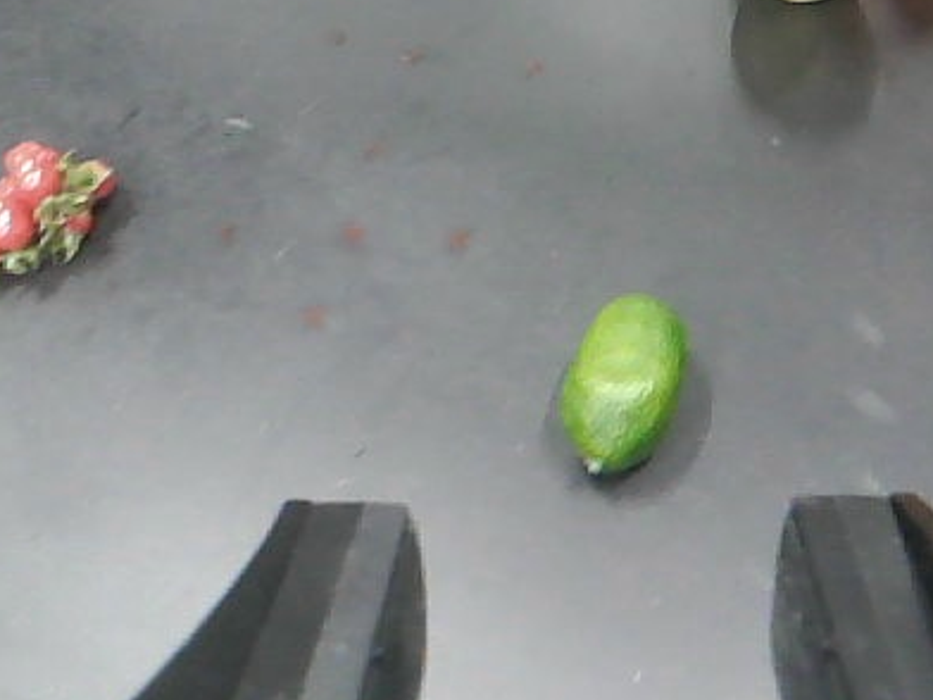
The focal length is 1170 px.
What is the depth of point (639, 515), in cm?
50.2
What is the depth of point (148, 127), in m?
0.649
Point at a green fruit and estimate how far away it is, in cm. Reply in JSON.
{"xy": [620, 389], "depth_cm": 48.7}
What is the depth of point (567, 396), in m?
0.496
